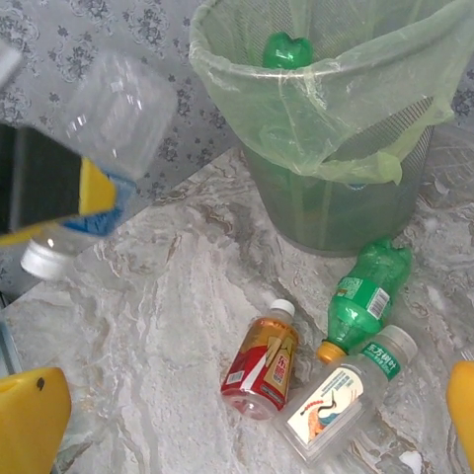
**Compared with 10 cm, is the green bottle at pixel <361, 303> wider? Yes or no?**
No.

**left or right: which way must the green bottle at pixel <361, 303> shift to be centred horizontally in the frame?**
Left.

